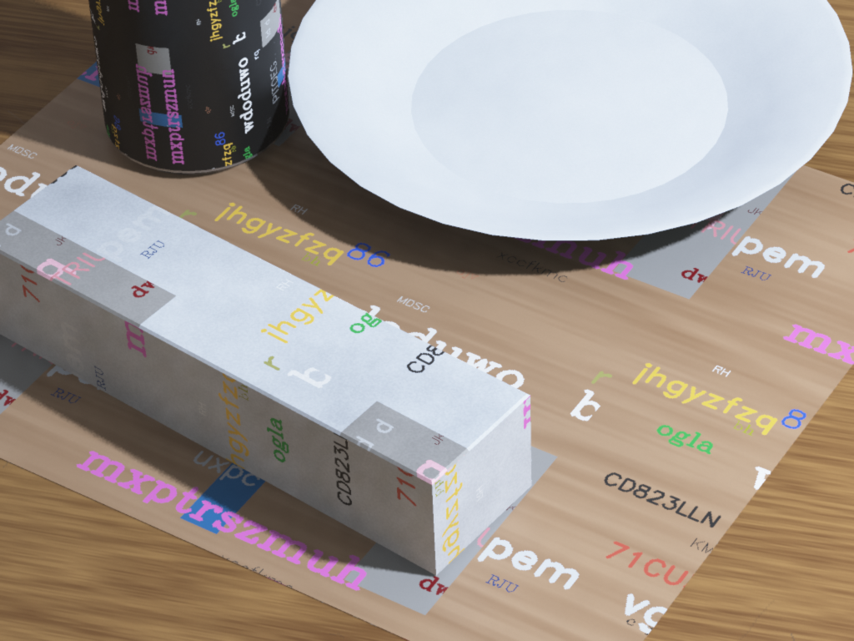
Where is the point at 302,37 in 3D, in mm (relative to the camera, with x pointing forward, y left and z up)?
(1076, 45, 101)

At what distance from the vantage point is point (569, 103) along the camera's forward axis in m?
1.074

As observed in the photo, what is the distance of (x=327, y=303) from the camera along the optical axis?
3.092 feet

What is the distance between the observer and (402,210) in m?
1.038

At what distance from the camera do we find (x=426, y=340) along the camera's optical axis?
988 mm

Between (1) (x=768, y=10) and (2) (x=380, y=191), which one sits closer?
(2) (x=380, y=191)

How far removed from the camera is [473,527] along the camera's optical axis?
2.999 feet

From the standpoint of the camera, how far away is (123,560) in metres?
0.918

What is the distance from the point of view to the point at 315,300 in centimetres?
94.4

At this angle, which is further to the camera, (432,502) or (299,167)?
(299,167)

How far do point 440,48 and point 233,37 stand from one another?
108 millimetres

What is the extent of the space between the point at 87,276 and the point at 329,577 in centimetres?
12.9

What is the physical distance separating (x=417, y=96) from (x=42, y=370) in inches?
7.24

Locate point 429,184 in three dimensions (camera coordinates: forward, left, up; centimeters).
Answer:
(103.2, -0.1, 4.7)

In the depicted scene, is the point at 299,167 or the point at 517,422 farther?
the point at 299,167

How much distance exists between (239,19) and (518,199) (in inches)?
4.47

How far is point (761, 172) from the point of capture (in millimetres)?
1018

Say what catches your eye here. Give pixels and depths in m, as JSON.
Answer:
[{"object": "plate", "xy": [570, 106], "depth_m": 1.073}]
